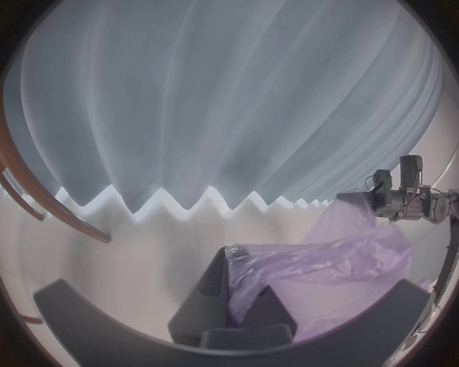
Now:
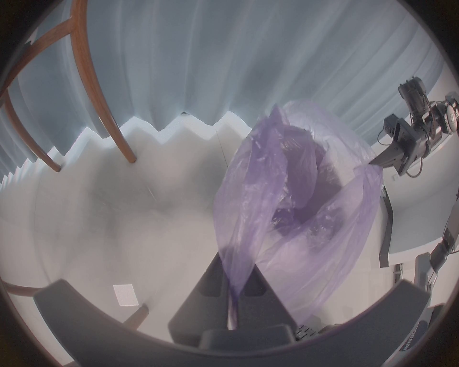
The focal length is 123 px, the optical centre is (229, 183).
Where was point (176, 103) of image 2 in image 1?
[151, 185]
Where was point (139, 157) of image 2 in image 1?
[113, 235]
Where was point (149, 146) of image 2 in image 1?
[123, 225]
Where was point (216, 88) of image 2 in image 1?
[191, 182]
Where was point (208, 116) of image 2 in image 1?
[185, 199]
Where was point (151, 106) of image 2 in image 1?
[122, 192]
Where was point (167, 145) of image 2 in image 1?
[141, 228]
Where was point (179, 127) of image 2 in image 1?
[156, 204]
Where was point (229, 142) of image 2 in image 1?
[205, 226]
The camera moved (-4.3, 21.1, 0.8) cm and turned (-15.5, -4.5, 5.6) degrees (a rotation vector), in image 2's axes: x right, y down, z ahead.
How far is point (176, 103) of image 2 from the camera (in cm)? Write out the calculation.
Match in image 1: (151, 185)
Lens distortion: too large to triangulate
Estimated depth ≈ 36.2 cm
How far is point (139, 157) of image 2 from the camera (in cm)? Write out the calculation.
Match in image 1: (113, 235)
Lens distortion: too large to triangulate
Estimated depth ≈ 34.6 cm
